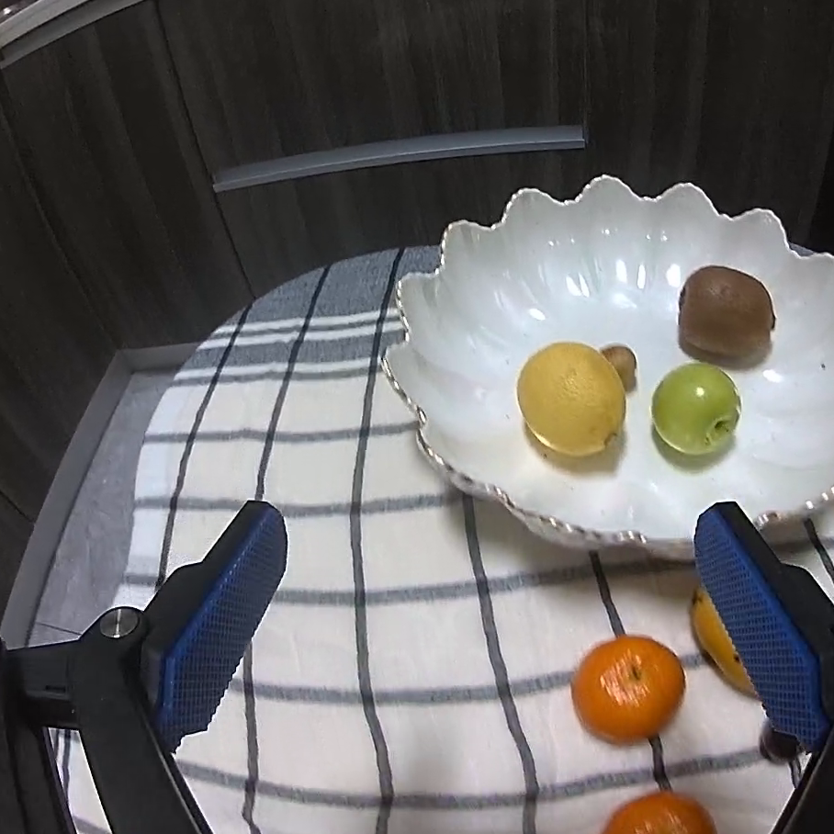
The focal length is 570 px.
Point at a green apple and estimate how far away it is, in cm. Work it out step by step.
Position in the image: (693, 408)
Opposite edges: (695, 363), (695, 454)
Size in the image = 454 - 363 = 91 px
Actual size ≈ 4.7 cm
Depth = focal length * actual size / size in the image = 570 * 4.7 / 91 = 29.4 cm
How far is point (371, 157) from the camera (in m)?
0.773
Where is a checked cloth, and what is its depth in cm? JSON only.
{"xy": [397, 739], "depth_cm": 20.2}
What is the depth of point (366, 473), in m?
0.311
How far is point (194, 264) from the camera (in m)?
0.881
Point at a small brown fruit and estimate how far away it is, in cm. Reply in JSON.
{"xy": [728, 316], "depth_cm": 31.3}
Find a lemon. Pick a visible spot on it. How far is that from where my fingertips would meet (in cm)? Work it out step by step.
Where the fingertips would meet: at (489, 502), depth ≈ 13.1 cm
Lemon: at (570, 390), depth ≈ 27.3 cm
Forward = object depth - fingertip depth = 27.3 - 13.1 = 14.2 cm
Right of the fingertips ≈ 3.9 cm
Down from the fingertips ≈ -1.8 cm
Distance = sqrt(forward^2 + right^2 + down^2) = sqrt(14.2^2 + 3.9^2 + (-1.8)^2) = 14.8 cm
